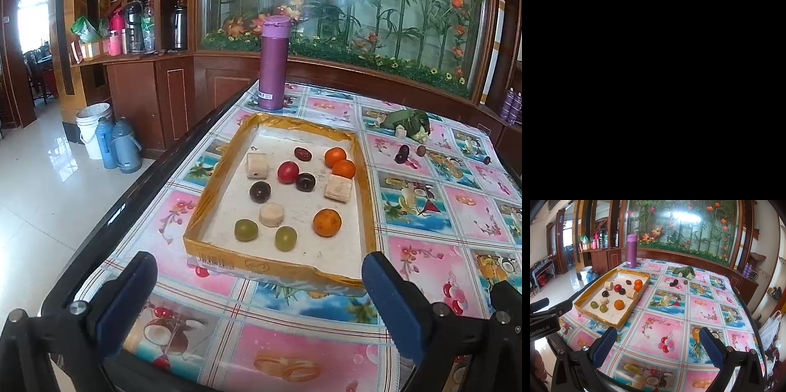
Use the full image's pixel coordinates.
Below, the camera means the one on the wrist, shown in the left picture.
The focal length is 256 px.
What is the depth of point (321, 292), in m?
0.226
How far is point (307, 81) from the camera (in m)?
1.348
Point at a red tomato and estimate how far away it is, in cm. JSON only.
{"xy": [289, 171], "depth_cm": 35.0}
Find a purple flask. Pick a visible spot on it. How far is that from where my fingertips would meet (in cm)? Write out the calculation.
Where the fingertips would meet: at (258, 246), depth ≈ 13.1 cm
Purple flask: at (273, 62), depth ≈ 52.5 cm
Ahead = object depth - fingertip depth = 52.5 - 13.1 = 39.4 cm
Right of the fingertips ≈ 3.4 cm
Down from the fingertips ≈ -29.6 cm
Straight-line distance = √(ahead² + right² + down²) = √(39.4² + 3.4² + (-29.6)²) = 49.4 cm
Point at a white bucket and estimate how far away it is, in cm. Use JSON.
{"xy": [93, 126], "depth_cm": 149.3}
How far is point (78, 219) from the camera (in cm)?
123.4
